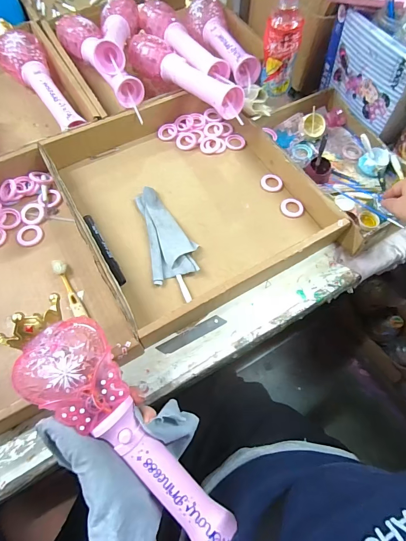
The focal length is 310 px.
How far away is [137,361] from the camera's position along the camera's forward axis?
40.9 cm

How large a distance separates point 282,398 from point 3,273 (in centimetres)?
94.1

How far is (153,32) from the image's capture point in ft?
2.09

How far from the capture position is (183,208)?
512 mm

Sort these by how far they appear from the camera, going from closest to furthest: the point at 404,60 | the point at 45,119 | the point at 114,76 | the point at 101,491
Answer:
the point at 101,491 < the point at 404,60 < the point at 114,76 < the point at 45,119

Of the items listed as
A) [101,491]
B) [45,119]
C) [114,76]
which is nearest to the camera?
[101,491]

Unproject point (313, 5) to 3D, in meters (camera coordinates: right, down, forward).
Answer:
(0.186, -0.449, 0.525)

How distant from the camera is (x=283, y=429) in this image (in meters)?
0.47

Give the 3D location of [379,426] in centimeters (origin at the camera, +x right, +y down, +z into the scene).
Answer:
(57.3, 50.8, 100.7)

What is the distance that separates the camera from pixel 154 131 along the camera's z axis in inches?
23.01

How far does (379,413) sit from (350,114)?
3.061 ft

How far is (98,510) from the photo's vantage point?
0.29 metres

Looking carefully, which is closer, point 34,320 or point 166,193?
point 34,320

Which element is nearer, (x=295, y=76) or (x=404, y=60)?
(x=404, y=60)

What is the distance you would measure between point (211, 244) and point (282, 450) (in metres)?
0.31

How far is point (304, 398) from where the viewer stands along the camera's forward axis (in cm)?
104.9

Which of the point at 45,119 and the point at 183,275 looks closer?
the point at 183,275

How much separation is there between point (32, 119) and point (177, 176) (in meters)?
0.31

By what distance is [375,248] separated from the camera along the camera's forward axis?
19.48 inches

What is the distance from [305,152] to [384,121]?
0.433 ft

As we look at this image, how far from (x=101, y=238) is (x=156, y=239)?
0.08m

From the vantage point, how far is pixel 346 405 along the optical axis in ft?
3.42

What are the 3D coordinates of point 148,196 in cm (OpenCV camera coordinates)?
(-8.8, -12.0, 50.1)
